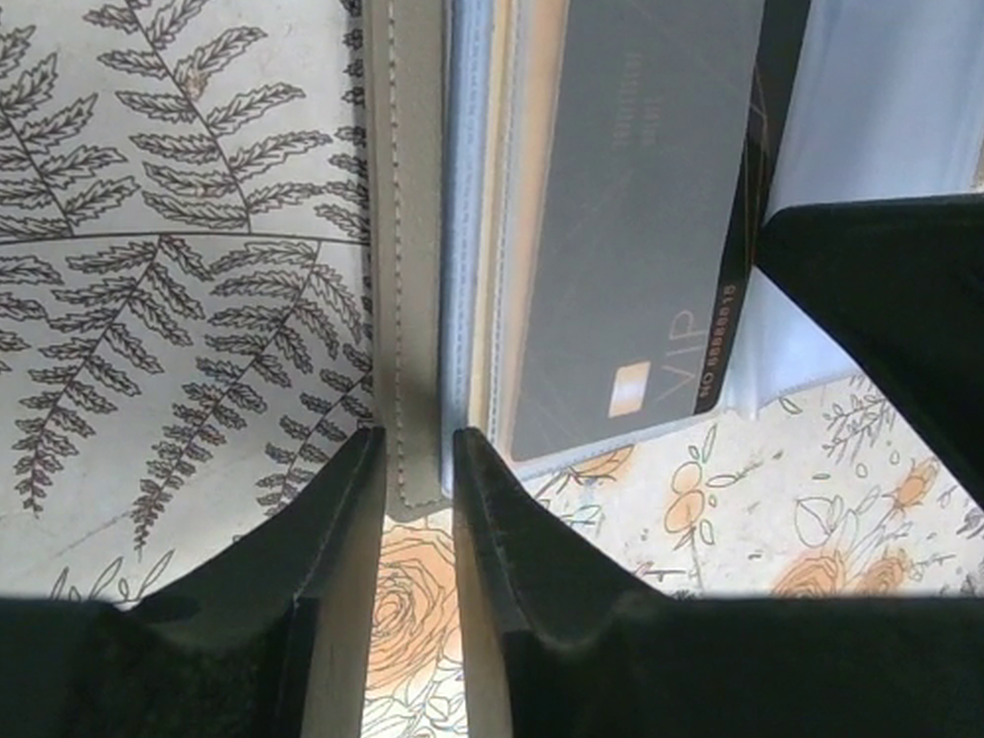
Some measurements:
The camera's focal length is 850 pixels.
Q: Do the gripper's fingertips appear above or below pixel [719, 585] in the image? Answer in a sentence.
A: The gripper's fingertips appear above pixel [719, 585] in the image.
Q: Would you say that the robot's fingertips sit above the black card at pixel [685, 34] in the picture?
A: No.
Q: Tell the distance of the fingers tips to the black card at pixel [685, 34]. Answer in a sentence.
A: It measures 8.2 centimeters.
